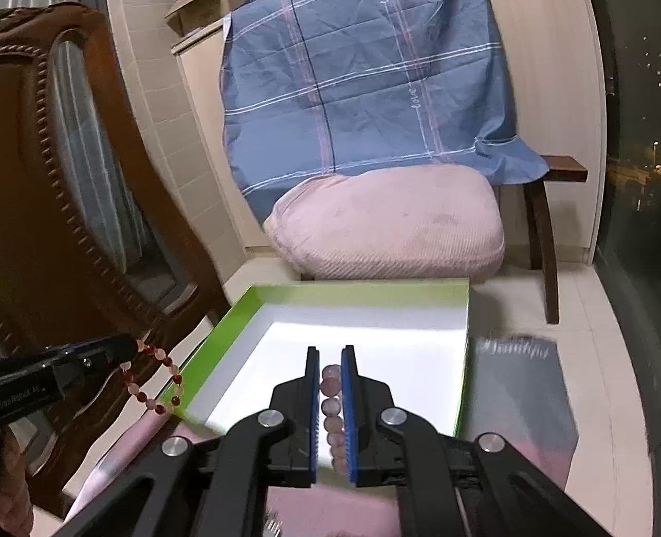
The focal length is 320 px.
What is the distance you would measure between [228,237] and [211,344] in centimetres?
117.8

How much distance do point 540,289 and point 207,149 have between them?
144.2 centimetres

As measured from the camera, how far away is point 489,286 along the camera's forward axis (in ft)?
3.290

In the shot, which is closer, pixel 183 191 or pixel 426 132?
pixel 426 132

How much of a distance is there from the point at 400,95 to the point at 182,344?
34.14 inches

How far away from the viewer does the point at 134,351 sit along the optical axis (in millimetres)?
170

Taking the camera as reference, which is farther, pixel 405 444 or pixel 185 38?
pixel 185 38

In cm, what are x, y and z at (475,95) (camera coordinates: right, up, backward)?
(41.1, 49.5, -73.8)

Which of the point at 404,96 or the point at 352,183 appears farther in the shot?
the point at 404,96

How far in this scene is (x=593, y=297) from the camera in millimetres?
784

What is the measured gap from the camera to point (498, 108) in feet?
2.404

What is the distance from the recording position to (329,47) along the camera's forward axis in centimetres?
80.8

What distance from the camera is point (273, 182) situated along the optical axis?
37.59 inches

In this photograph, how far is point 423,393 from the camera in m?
0.281

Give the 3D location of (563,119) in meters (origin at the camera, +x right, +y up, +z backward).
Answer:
(0.711, 0.462, -0.695)

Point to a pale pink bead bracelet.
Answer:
(330, 404)

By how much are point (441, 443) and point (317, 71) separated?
1038 mm

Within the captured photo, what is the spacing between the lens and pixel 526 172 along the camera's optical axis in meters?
0.647
